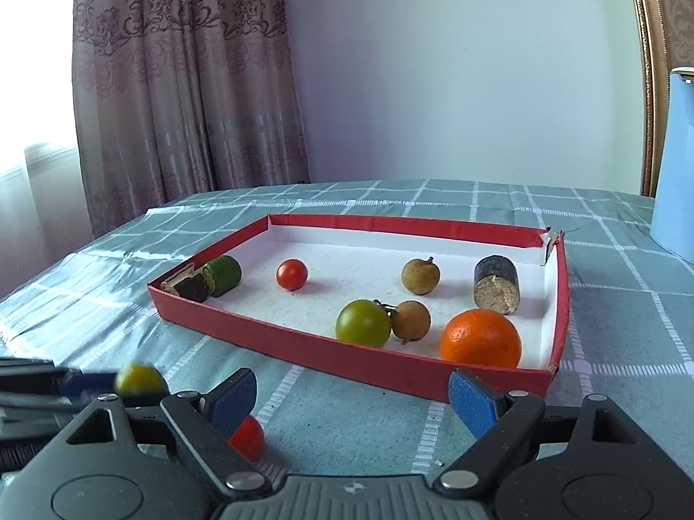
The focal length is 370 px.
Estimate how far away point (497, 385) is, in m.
0.160
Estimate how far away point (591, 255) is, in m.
0.317
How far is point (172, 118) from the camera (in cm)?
87.6
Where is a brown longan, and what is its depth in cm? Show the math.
Location: (410, 321)
Edge pixels: (407, 300), (415, 341)
Span in the image = sqrt((415 - 407)^2 + (341 - 300)^2) = 42 px
Actual span: about 2.7 cm
Distance = focal length * actual span / span in the image = 370 * 2.7 / 42 = 23.8 cm
